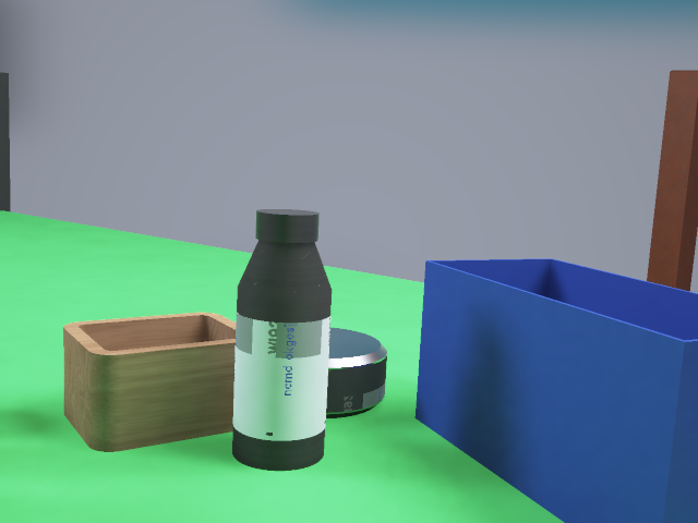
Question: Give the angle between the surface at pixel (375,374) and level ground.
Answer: 90°

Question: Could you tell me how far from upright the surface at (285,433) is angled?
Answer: 0°

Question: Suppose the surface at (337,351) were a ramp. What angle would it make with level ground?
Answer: 0°

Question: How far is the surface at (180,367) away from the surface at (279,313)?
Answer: 0.070 m

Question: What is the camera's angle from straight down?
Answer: 81°

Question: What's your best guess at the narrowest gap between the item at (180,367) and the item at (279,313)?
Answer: 0.012 m

